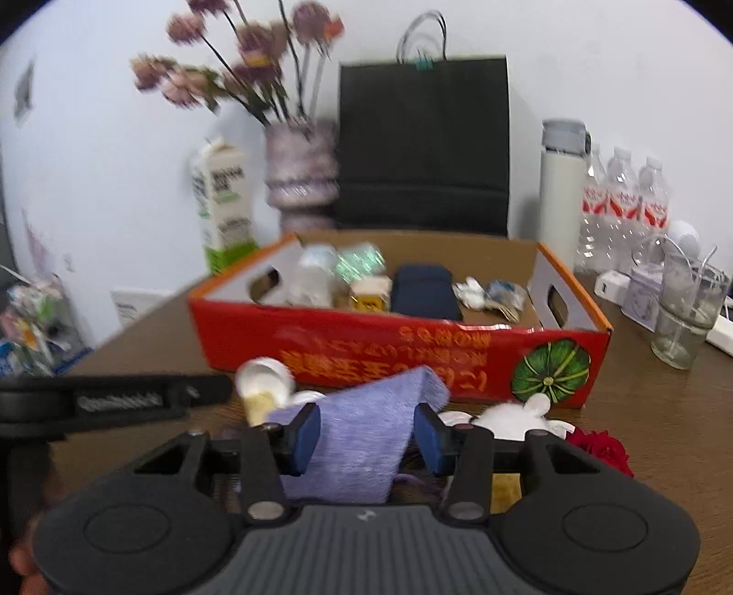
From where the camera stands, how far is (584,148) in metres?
0.310

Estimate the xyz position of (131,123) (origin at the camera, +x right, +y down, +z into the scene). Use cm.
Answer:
(-64.5, -56.1, 62.8)

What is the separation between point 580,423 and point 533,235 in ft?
1.337

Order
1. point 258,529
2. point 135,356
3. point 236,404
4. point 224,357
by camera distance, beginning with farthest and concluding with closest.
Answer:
point 135,356 → point 224,357 → point 236,404 → point 258,529

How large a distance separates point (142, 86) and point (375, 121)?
0.420 meters

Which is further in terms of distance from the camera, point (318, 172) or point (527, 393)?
point (318, 172)

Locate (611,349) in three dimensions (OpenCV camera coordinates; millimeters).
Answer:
(251, 21, 287)

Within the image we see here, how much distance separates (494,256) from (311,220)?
0.293m

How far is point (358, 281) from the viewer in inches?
14.18

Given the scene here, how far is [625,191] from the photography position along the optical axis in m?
0.391

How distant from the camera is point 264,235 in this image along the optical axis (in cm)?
66.6

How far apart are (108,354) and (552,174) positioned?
58.5 centimetres

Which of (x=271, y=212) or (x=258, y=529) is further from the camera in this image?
(x=271, y=212)

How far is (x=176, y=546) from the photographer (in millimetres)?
41

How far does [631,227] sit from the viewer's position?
1.331 ft

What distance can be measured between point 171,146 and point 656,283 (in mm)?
968

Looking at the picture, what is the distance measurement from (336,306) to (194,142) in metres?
0.606

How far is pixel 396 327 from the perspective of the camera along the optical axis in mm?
213

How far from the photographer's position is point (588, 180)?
0.408m

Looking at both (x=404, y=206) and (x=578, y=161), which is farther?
(x=404, y=206)

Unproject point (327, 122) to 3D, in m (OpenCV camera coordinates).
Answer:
(-0.064, -0.317, 0.452)

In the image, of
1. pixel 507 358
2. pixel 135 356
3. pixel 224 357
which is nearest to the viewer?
pixel 507 358

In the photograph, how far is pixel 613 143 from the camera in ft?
1.283
